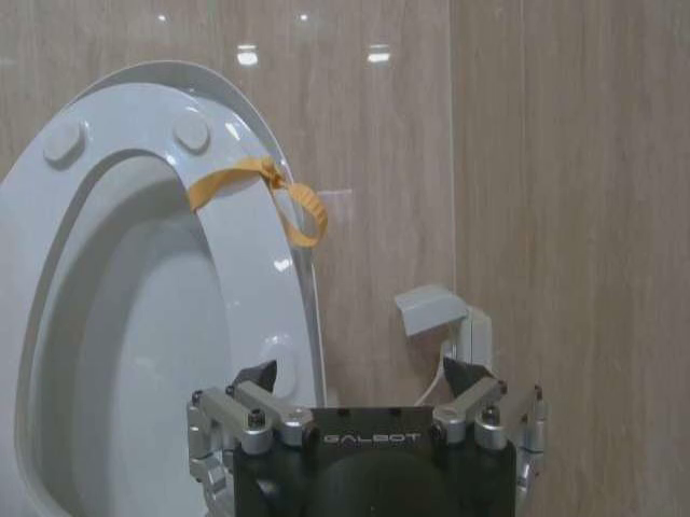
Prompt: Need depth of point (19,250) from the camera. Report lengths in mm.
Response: The depth of point (19,250) is 345 mm.

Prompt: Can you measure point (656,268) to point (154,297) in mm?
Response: distance from point (656,268) to point (154,297) is roughly 521 mm

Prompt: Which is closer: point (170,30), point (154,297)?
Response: The nearer to the camera, of point (170,30) and point (154,297), is point (154,297).

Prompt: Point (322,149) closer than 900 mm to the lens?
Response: yes

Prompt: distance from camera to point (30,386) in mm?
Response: The camera sees point (30,386) at a depth of 342 mm.

